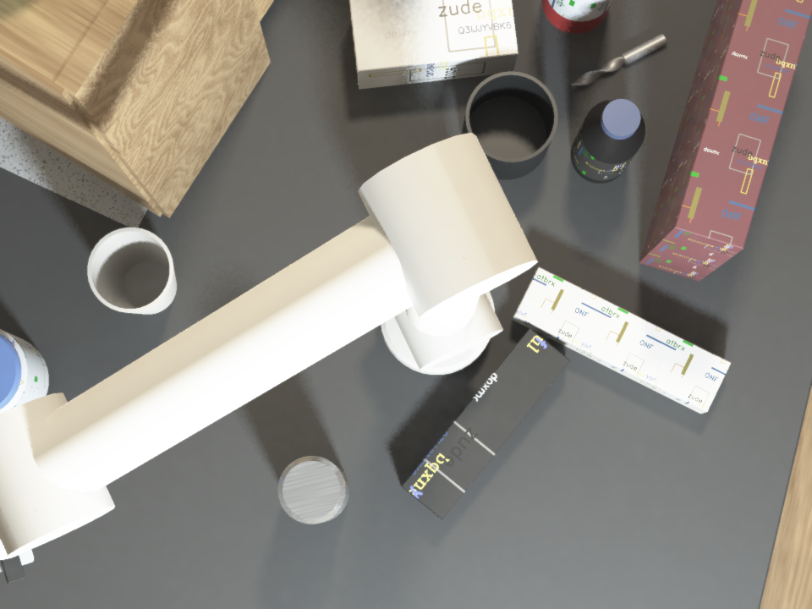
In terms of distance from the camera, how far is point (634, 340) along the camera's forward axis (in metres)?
1.52

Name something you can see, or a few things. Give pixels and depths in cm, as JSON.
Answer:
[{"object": "bottle", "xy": [607, 140], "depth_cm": 144.6}]

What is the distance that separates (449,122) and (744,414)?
0.36m

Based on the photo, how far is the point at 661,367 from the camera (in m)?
1.52

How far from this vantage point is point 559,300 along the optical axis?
1.53m

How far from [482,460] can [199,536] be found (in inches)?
9.87

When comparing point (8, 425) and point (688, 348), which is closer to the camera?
point (8, 425)

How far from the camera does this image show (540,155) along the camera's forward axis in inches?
59.49

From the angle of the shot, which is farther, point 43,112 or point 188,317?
point 188,317

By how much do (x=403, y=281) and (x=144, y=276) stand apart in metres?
0.59

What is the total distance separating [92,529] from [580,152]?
521 millimetres

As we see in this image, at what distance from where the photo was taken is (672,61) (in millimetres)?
1585

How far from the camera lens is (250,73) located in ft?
5.02

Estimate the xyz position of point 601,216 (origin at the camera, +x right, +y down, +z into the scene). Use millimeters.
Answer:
(170, -76, 1569)

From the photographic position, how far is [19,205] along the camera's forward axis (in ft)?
5.14

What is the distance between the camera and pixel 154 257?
153.7 centimetres

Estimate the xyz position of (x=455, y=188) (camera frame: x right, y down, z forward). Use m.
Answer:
(0.027, -0.064, 0.989)

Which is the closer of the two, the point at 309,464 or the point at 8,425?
the point at 8,425
